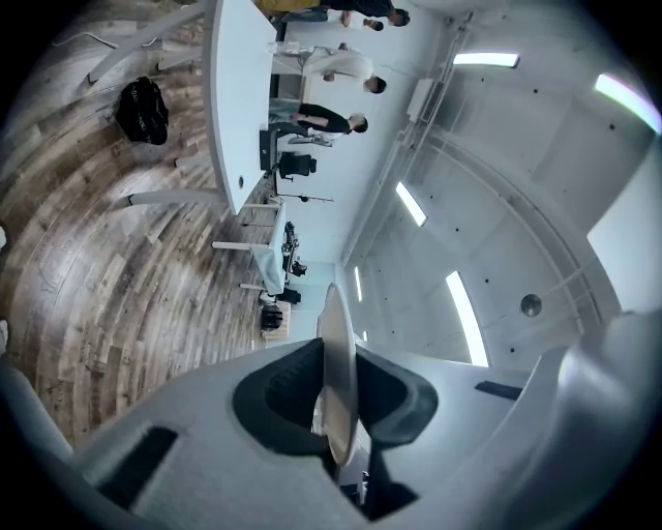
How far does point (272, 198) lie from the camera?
3.170 meters

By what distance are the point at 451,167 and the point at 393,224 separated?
2.322 m

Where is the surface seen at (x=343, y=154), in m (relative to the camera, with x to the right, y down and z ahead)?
(0.304, -2.558, 3.225)

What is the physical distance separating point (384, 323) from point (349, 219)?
11.357 feet

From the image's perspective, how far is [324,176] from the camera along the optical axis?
3.644m

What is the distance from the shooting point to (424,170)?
9.586 ft

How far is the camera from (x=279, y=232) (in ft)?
6.024

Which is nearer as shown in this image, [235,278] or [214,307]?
[214,307]

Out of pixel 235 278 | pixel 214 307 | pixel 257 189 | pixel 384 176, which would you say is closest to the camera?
pixel 214 307

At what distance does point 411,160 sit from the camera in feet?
8.354

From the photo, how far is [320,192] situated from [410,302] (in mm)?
3665

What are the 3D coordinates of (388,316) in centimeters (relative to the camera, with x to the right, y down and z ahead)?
(173.2, 158.8, 442.5)

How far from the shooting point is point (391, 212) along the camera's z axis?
4481 mm

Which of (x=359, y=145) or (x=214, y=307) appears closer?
(x=214, y=307)

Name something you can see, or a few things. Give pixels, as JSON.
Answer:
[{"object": "plate", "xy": [337, 383]}]

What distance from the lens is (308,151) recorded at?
3.136 metres

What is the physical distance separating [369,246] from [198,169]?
437.9 centimetres

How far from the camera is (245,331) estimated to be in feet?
8.319
